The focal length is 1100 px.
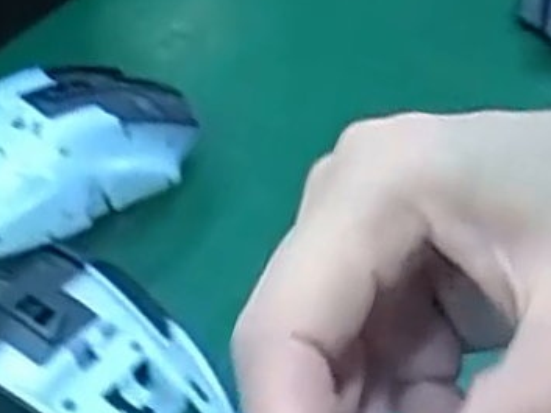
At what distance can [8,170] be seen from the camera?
0.392m

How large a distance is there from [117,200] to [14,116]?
5.0 centimetres

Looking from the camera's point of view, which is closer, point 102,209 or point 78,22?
point 102,209

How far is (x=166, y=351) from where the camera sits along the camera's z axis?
35.7 centimetres

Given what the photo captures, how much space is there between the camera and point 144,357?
1.157 feet

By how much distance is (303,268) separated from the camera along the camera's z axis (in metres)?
0.181

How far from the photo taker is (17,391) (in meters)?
0.337

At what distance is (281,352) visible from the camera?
0.173 meters

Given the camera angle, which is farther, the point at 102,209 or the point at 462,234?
the point at 102,209

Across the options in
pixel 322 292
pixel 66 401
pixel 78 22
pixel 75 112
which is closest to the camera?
pixel 322 292

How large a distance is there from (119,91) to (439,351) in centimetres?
23.6

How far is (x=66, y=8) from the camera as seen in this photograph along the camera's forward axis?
507 mm

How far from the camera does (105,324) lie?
0.355 metres

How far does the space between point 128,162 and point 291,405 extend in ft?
0.806

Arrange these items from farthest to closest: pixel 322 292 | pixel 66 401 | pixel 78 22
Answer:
pixel 78 22
pixel 66 401
pixel 322 292

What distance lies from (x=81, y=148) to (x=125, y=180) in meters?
0.020

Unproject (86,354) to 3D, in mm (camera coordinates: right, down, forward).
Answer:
(-60, 47, 351)

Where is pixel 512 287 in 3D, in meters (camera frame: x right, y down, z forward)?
(0.040, 0.014, 0.186)

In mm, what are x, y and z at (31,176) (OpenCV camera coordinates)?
(-86, -11, 388)

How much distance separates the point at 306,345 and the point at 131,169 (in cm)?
24.1

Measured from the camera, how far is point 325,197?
18.5cm

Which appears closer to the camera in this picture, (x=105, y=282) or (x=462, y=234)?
(x=462, y=234)

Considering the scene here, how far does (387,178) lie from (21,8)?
1.143 ft
